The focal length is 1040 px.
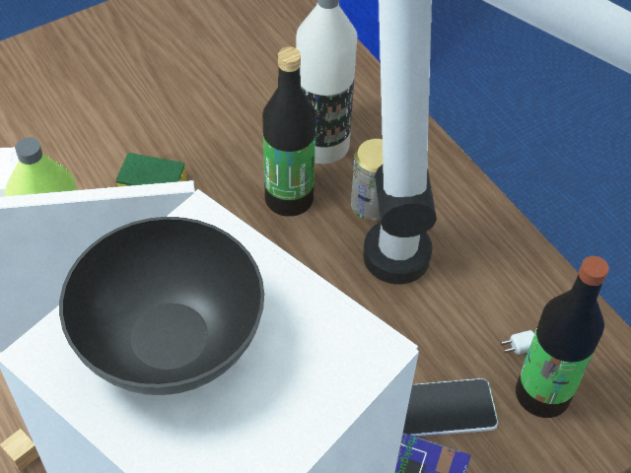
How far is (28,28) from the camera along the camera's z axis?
8.947 feet

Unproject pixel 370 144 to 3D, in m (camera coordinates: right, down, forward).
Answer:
(0.080, -0.135, 1.521)

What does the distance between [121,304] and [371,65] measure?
100.8 centimetres

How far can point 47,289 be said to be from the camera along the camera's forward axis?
1.07 metres

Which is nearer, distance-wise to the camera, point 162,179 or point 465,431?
point 465,431

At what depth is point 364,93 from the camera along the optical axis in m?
1.75

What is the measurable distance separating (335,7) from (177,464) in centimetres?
81.3

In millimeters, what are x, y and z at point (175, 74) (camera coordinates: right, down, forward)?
(-240, -277, 1771)

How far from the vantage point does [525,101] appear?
2.60 m

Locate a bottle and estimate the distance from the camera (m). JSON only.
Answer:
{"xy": [289, 141], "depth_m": 1.455}

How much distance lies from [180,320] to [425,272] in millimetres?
701

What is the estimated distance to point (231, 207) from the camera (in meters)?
1.60

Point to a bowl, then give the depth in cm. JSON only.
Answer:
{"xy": [162, 304], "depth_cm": 89.5}

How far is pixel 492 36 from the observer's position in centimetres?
274.4

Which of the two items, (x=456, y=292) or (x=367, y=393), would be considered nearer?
(x=367, y=393)

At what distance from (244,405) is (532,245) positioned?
0.83m

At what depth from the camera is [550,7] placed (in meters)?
1.10

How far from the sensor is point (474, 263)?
5.075 ft

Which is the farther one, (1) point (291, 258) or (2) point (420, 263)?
(2) point (420, 263)
